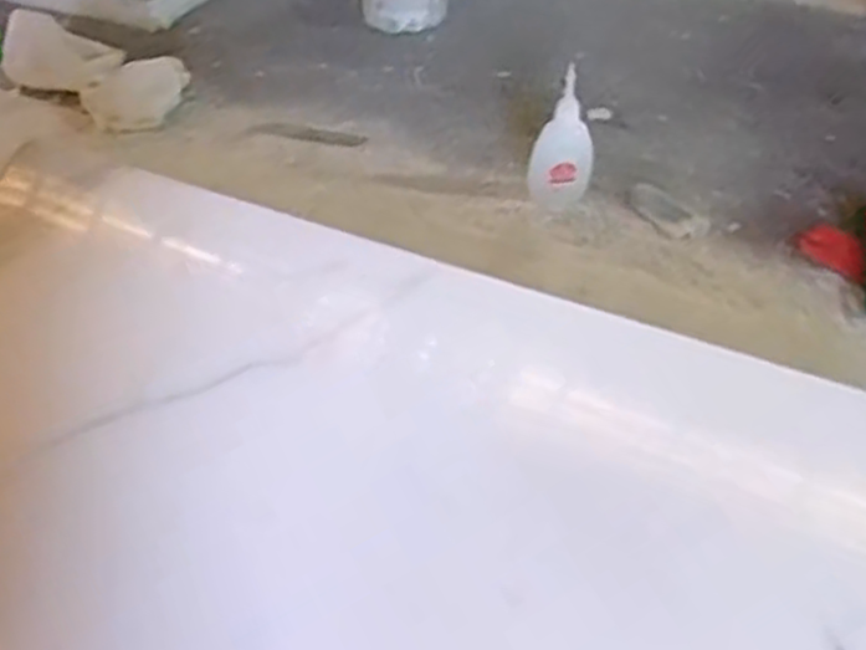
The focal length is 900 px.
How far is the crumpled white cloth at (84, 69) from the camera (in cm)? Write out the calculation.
Opposite edges: (2, 44), (179, 103)
True size ≈ 16.8 cm
Apparent size = √((179 − 2)² + (103 − 44)²) = 187 px
Distance from the camera = focal length × true size / apparent size = 900 × 16.8 / 187 = 80.9 cm
